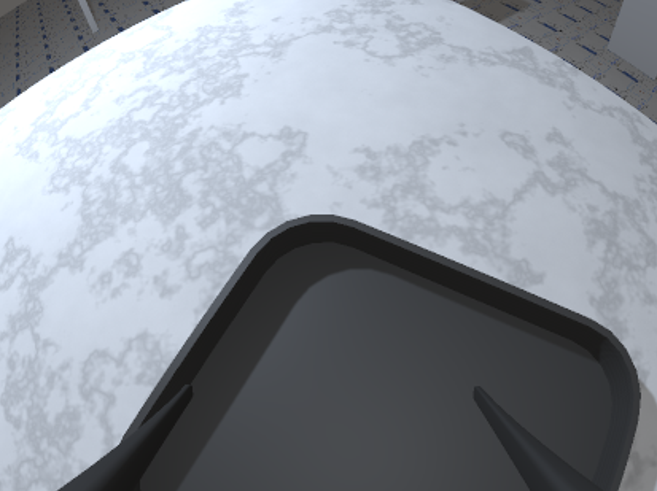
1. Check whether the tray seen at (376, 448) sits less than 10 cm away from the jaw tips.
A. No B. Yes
B.
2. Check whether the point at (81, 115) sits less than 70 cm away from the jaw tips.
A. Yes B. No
A.
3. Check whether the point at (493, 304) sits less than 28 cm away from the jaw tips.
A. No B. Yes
B.
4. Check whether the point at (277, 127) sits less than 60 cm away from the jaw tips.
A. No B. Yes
B.
